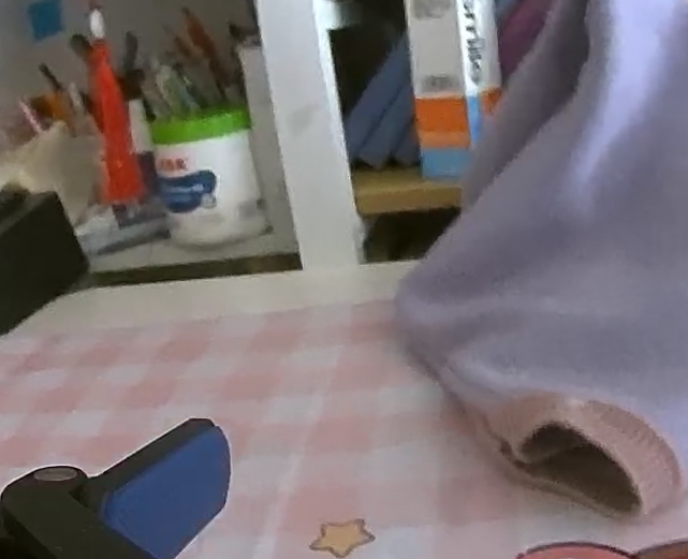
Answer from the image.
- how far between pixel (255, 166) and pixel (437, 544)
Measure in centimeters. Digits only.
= 40.9
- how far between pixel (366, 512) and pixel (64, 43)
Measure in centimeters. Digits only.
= 74.9
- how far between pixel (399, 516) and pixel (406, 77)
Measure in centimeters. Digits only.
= 38.3
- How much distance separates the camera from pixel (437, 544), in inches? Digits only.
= 9.5
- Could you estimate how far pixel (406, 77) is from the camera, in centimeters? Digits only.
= 56.7
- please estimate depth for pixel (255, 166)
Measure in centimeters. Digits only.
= 60.2
